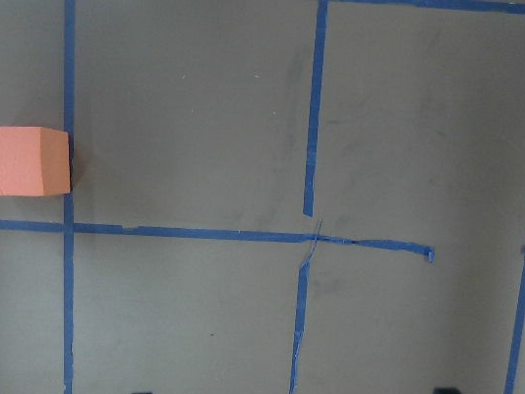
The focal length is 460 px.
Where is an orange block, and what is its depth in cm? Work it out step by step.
Location: (22, 161)
Endpoints: (21, 127), (21, 195)
Size in pixels = 195 - 127 = 68 px
Real size ≈ 5.9 cm
Depth = focal length * real size / size in pixels = 460 * 5.9 / 68 = 39.9 cm
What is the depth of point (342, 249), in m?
0.480
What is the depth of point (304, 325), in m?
0.491
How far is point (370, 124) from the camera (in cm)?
46.1
